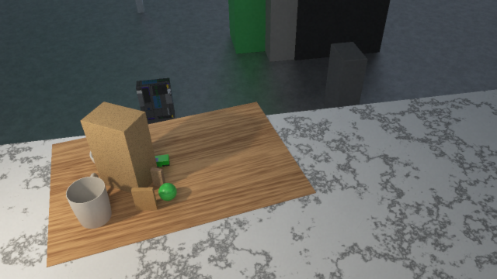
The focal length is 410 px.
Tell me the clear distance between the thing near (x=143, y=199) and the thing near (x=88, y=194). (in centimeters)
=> 5.2 centimetres
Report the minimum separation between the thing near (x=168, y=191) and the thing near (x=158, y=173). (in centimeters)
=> 1.8 centimetres
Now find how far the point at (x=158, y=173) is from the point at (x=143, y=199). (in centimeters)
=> 7.9 centimetres
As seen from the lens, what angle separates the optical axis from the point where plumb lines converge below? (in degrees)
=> 51°
